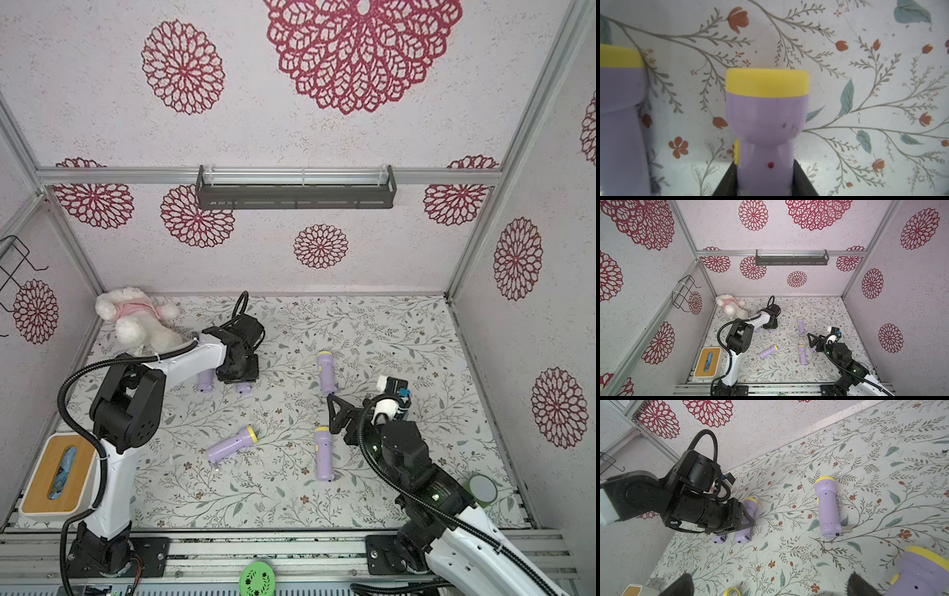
### Do you know how far the fingertips are from the pale pronged plug seen at (847, 529)?
23.5 centimeters.

